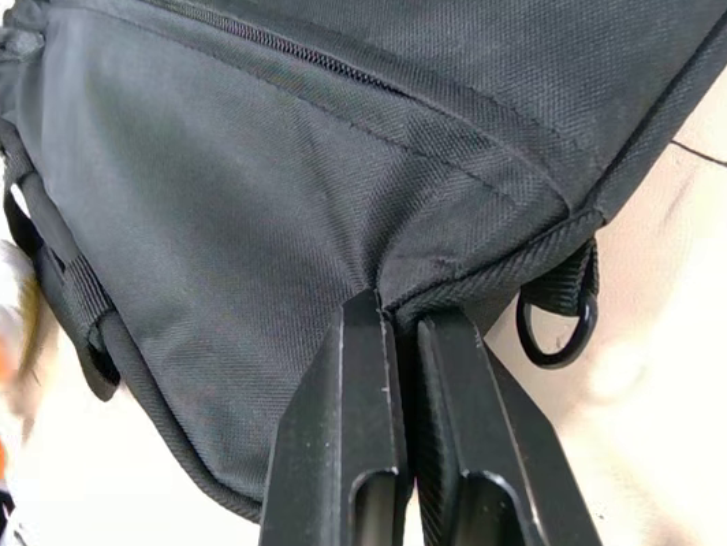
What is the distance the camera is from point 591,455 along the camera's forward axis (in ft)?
0.353

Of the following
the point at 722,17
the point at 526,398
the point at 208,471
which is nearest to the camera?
the point at 526,398

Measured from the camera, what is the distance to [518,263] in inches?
3.29

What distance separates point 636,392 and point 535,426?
0.052 metres

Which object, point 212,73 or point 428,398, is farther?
point 212,73

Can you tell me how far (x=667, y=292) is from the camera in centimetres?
10.8

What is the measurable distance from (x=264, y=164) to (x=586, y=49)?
7.2cm

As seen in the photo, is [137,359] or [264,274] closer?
[264,274]

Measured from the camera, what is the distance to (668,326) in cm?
10.6

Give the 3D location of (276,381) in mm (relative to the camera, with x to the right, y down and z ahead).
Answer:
(-18, 23, 113)

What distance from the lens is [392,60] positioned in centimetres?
10.6

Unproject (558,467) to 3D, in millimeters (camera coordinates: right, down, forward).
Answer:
(22, 22, 62)

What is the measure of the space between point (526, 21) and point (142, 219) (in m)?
0.122

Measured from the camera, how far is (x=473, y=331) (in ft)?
0.250

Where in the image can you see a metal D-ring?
[559, 323]

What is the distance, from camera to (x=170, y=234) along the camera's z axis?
0.151 m

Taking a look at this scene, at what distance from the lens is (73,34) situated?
0.765 ft

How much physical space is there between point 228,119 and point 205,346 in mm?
58
